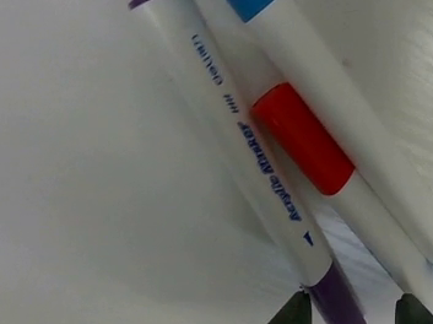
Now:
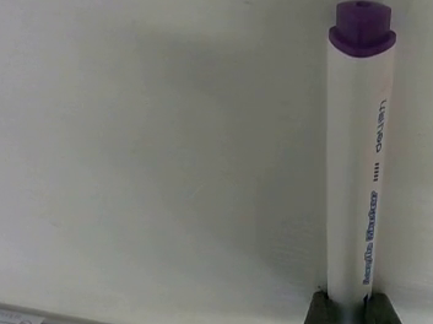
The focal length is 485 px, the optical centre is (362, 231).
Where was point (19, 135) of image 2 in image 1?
out of view
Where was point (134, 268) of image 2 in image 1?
out of view
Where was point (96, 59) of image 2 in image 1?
out of view
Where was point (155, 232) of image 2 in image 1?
out of view
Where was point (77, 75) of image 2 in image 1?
out of view
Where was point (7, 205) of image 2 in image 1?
out of view
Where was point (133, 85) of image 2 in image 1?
out of view
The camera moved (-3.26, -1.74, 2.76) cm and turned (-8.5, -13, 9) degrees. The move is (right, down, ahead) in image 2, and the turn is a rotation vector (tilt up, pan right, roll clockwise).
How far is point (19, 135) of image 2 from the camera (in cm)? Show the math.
In image 1: out of view, so can't triangulate
Depth ≈ 11.2 cm
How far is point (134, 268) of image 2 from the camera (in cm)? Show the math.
In image 1: out of view, so can't triangulate
Depth ≈ 14.1 cm
